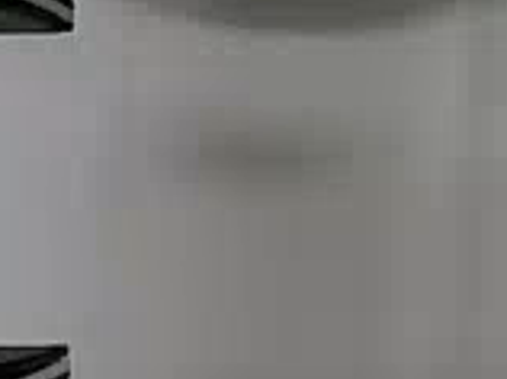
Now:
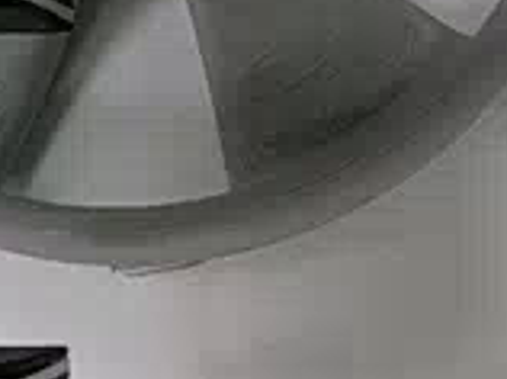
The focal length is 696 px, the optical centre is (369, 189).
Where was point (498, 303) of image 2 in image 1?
[409, 127]
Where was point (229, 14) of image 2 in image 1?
out of view
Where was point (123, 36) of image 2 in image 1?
out of view
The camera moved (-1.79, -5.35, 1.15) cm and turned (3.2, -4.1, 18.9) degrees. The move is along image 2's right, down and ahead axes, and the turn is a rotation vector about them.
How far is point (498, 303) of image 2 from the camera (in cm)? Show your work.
In image 1: (409, 127)
Lens distortion: small
With the camera's turn undone = (409, 127) rotated by (-3.2, 4.1, -18.9) degrees = (442, 147)
Parallax in y = 147 − 303 = -156 px
Pixels from centre = 147 − 189 = -42 px
Depth = (focal length × move down − pixels from centre × move ahead) ÷ parallax = (696 × (-5.35) − (-42) × 1.15) ÷ (-156) = (-3723.6 − (-48.3)) ÷ (-156) = -3675.3 ÷ (-156) = 23.6 cm
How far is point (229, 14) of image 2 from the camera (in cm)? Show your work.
In image 1: out of view, so can't triangulate
Depth by eye ≈ 22.1 cm
